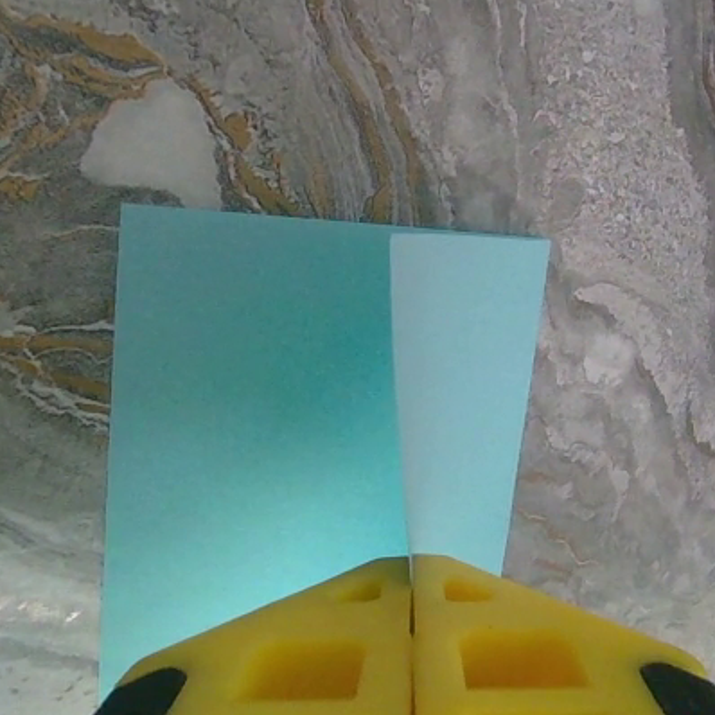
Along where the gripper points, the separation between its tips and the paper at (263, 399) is 3 cm.
